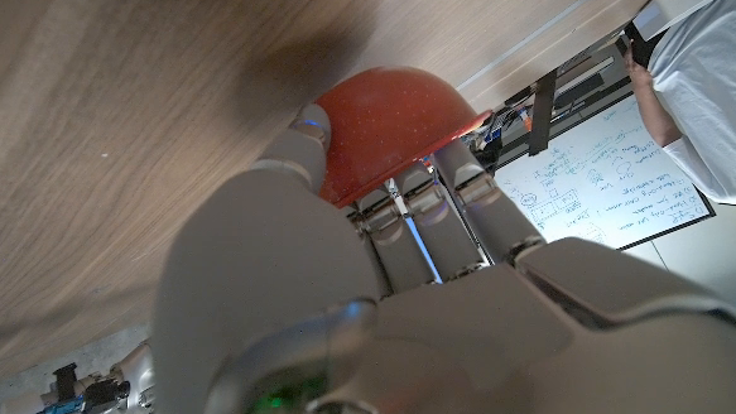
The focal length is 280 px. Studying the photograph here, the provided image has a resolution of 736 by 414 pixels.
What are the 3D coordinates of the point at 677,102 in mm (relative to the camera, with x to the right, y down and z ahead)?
(1158, -357, 1072)

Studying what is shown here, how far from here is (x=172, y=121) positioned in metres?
0.17

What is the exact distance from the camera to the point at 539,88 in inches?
29.46

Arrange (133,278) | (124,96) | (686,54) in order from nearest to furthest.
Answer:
(124,96) < (133,278) < (686,54)

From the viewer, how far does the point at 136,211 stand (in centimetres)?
24.7

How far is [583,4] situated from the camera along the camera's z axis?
1.124 feet

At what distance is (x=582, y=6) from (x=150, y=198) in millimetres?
507

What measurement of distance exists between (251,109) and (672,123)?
1.60m

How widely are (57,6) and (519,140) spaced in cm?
207.7

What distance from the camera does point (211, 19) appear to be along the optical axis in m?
0.13

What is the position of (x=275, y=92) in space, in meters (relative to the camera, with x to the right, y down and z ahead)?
(-0.065, -0.074, 0.199)

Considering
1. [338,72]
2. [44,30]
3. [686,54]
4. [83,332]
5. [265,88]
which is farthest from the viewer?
[686,54]

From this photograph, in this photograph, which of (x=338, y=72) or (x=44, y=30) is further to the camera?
(x=338, y=72)

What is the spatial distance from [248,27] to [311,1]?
0.04 m

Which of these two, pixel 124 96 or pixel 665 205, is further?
pixel 665 205

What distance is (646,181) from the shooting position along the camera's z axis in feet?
5.51

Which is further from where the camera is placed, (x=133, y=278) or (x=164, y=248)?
(x=133, y=278)

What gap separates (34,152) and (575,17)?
52.8 cm

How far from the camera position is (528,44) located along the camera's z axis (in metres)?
0.37

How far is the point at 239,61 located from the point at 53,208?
6.52 inches

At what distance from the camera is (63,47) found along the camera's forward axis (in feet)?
0.36

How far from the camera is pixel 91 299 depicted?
401mm

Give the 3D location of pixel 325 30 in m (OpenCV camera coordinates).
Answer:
(-0.026, -0.097, 0.171)
